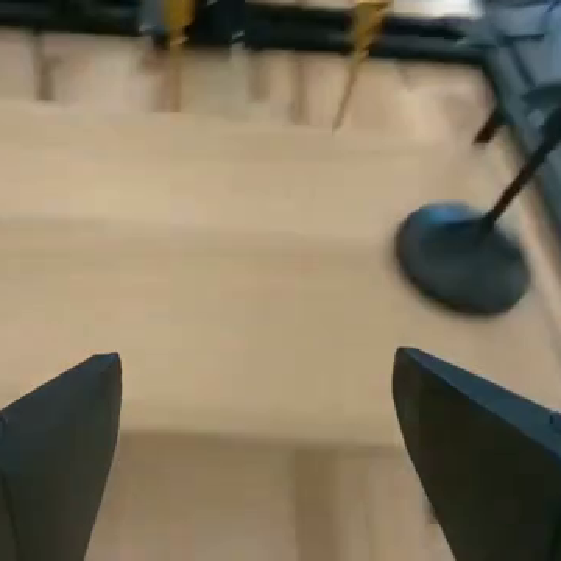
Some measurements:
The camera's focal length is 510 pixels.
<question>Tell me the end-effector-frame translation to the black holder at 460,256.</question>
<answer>11.1 centimeters to the right; 2.0 centimeters down; 14.5 centimeters forward.</answer>
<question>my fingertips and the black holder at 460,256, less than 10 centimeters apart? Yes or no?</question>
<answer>No.</answer>
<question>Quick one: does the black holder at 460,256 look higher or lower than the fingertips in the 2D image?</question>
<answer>Higher.</answer>
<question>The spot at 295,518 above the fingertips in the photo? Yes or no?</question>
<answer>No.</answer>
